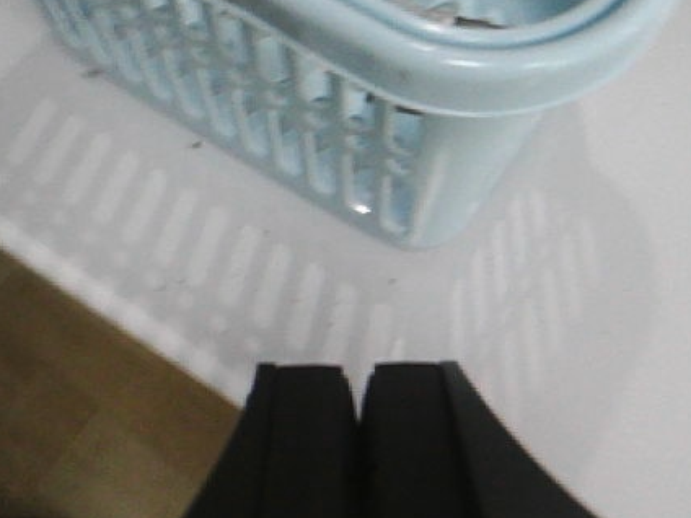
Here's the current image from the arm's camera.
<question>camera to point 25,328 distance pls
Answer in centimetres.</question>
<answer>123</answer>
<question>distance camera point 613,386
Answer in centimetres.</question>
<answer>36</answer>
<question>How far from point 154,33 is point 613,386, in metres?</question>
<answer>0.25</answer>
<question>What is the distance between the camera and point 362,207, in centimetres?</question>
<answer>37</answer>
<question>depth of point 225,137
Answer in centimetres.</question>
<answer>39</answer>
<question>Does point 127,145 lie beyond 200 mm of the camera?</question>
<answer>Yep</answer>
